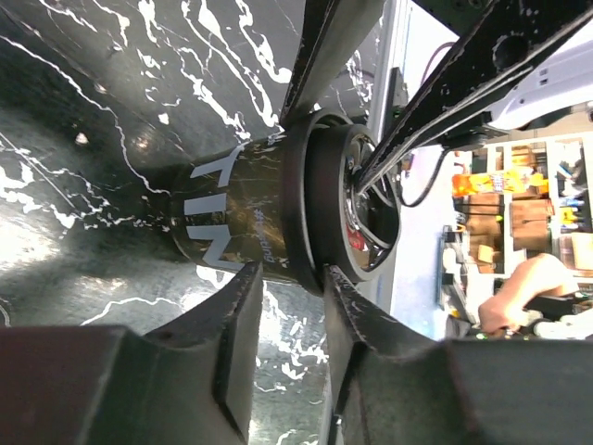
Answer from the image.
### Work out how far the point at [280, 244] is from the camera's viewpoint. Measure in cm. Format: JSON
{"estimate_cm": 14.2}

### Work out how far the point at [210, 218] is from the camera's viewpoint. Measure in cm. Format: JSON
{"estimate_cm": 16.4}

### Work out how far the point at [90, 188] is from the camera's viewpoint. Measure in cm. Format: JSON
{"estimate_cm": 16.4}

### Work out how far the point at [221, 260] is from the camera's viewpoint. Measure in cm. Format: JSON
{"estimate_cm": 17.3}

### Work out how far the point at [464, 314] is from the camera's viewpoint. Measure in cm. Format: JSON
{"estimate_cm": 110.3}

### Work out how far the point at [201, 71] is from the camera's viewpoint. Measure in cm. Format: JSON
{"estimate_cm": 22.3}

